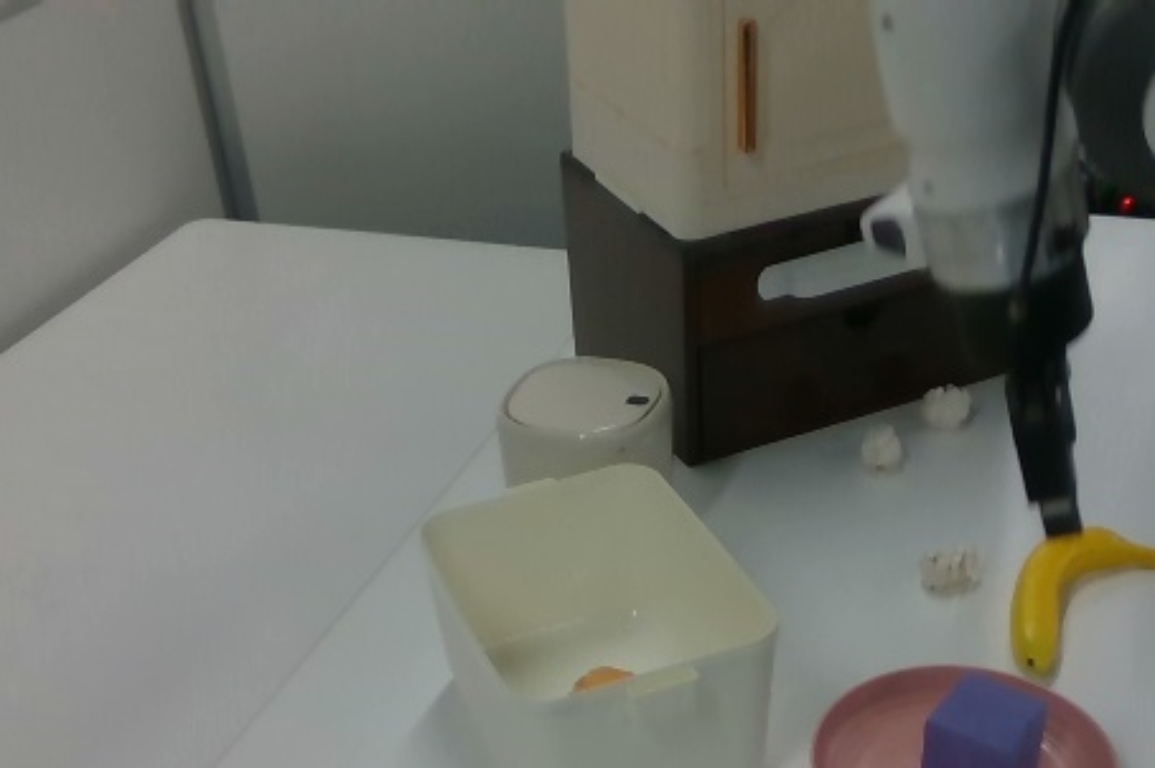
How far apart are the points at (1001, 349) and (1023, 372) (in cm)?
1.9
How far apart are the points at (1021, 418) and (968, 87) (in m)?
0.184
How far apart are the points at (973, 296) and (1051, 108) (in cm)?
11.0
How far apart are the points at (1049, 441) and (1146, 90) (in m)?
0.221
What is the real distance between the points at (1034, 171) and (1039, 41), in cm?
6.3
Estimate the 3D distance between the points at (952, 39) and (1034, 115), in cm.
6.2
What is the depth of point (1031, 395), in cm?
86.9
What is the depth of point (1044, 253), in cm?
81.4
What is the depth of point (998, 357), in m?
0.864
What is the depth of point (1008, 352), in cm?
85.9
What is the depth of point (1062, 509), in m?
0.898
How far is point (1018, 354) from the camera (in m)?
0.858
